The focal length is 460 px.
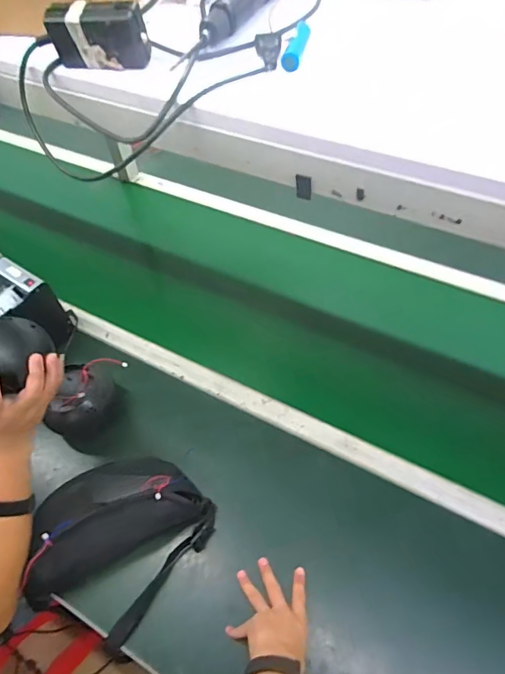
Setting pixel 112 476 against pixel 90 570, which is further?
pixel 112 476

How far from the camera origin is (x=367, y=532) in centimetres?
69.4

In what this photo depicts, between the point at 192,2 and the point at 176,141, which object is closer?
the point at 176,141

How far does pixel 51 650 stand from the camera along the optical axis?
48.46 inches

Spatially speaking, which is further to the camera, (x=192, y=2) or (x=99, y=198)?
(x=99, y=198)

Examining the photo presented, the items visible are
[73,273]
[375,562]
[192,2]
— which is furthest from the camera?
[73,273]

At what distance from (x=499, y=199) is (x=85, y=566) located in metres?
0.663

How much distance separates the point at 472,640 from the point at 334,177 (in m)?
0.624

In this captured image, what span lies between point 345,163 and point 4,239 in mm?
1061

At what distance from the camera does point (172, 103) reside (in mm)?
460

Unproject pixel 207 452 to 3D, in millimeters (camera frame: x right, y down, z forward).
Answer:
(-76, 198, 765)

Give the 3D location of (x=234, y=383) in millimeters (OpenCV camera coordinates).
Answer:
(-34, 88, 840)

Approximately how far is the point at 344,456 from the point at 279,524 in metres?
0.153

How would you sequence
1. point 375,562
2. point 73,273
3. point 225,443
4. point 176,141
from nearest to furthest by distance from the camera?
point 176,141 → point 375,562 → point 225,443 → point 73,273

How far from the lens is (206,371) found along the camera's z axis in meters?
0.865

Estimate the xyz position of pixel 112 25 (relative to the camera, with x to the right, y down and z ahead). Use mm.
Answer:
(-134, -296, 463)

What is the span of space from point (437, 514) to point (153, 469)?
1.445 ft

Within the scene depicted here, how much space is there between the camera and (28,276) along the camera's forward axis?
2.770 ft

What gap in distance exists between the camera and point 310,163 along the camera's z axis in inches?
16.88

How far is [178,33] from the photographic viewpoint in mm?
585

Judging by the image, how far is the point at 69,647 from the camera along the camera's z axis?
1.160 metres

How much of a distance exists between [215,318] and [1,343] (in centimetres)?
78.2

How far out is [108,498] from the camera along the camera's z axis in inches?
26.76
